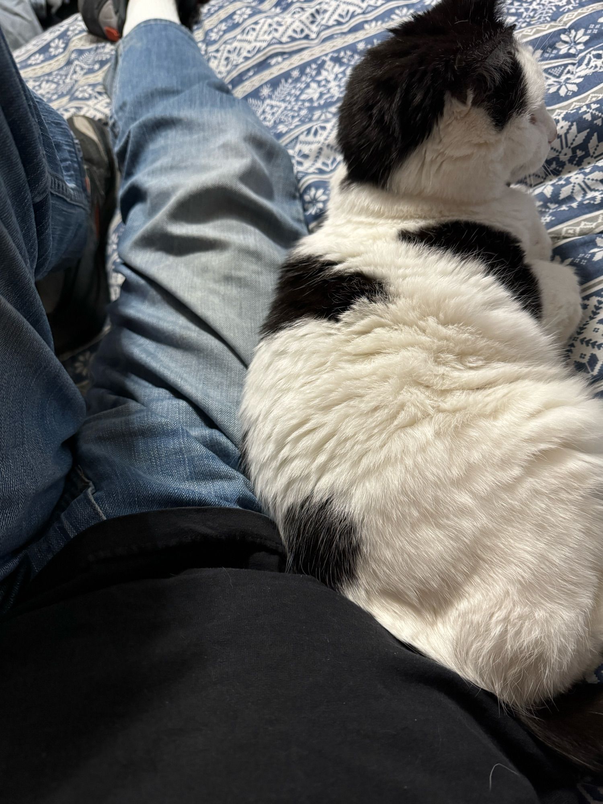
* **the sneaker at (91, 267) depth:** 616 millimeters.
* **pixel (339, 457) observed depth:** 382 millimeters.
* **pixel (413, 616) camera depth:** 371 millimeters.
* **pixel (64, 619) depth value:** 341 millimeters.
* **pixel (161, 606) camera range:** 349 millimeters.
